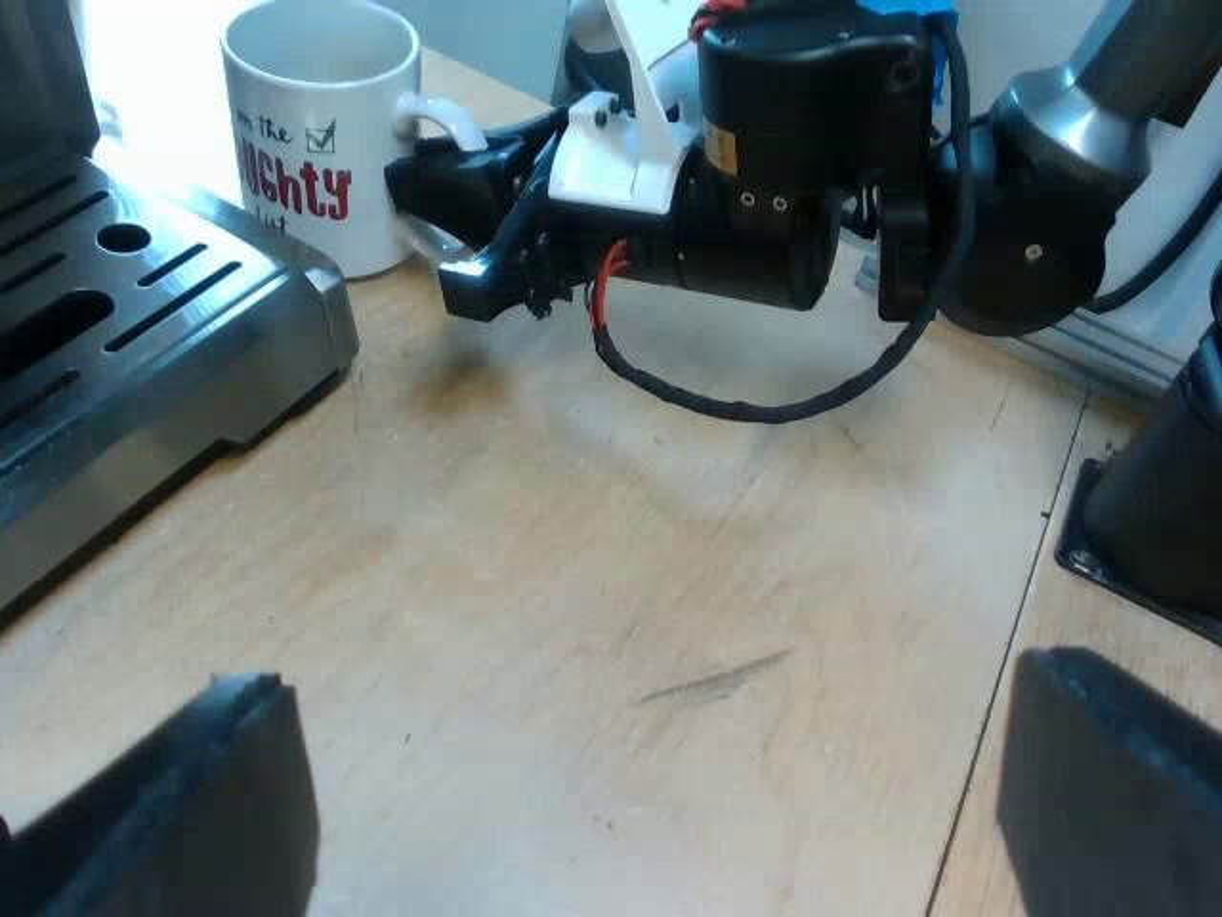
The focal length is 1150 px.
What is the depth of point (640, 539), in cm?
46.1
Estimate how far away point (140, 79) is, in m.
0.600
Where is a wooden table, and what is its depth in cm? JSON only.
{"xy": [669, 593], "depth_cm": 44.5}
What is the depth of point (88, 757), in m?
0.353
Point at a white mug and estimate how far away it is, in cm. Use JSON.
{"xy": [316, 134], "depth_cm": 46.4}
